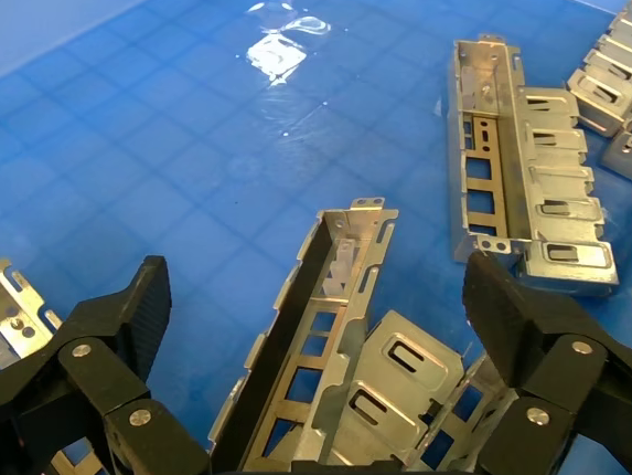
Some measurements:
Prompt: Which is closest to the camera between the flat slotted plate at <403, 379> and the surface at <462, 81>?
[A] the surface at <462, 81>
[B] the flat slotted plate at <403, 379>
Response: [B] the flat slotted plate at <403, 379>

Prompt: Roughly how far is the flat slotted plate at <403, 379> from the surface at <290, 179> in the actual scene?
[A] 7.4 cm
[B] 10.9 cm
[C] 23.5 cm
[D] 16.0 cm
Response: [B] 10.9 cm

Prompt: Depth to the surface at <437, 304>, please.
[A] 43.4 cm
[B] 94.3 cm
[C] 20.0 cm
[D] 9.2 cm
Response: [C] 20.0 cm

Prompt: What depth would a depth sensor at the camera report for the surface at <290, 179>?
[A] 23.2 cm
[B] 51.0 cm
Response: [A] 23.2 cm

